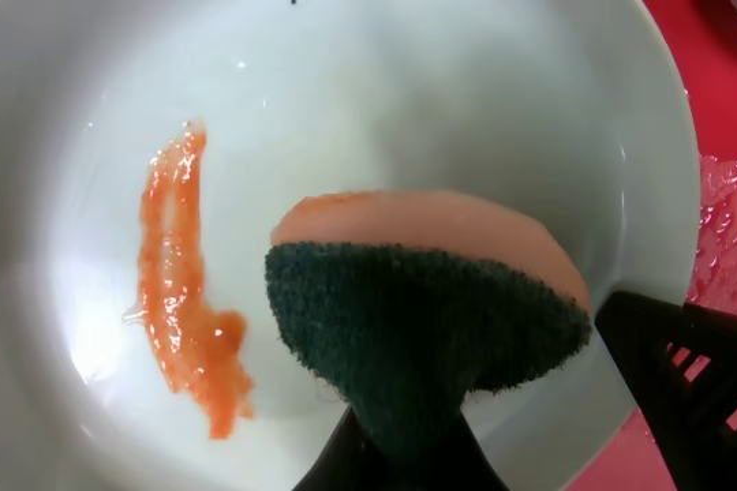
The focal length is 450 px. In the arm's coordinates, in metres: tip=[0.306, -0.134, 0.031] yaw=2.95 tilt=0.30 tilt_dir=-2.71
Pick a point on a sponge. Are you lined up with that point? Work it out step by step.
Sponge: pixel (426, 321)
Going straight down, the gripper lands at: (370, 320)
Offset right in the picture ≈ 0.000 m
Offset up in the picture ≈ 0.028 m
Picture right, in the arm's axes = (cos(yaw), sin(yaw)) = (cos(2.95), sin(2.95)) = (-0.982, 0.190)
Picture up, in the arm's axes = (-sin(yaw), cos(yaw)) = (-0.190, -0.982)
Move = offset right × picture right + offset up × picture up = 0.000 × (-0.982, 0.190) + 0.028 × (-0.190, -0.982) = (-0.005, -0.027) m
Target = tip + move = (0.306, -0.134) + (-0.005, -0.027) = (0.301, -0.161) m
Length of the move = √((-0.005)² + (-0.027)²) = 0.027 m
Lined up (within 0.02 m)? 0.027 ≥ 0.02, so no
